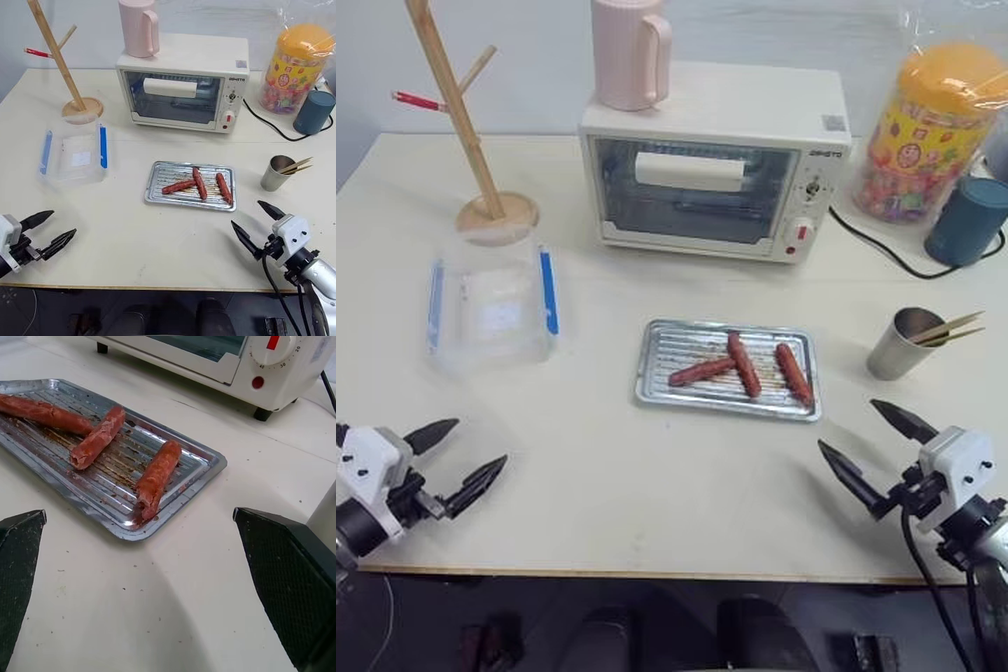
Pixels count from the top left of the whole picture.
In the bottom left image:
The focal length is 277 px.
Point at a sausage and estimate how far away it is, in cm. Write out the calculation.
Location: (155, 479)
Opposite edges: (141, 476), (165, 486)
Span in the image = √((165 − 141)² + (486 − 476)²) = 26 px
Real span ≈ 1.8 cm
Depth = focal length × real span ÷ span in the image = 277 × 1.8 ÷ 26 = 19.2 cm
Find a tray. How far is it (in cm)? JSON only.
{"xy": [196, 458], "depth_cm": 25.0}
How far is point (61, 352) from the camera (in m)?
0.462
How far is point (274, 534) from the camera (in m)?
0.077
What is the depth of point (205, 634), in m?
0.129
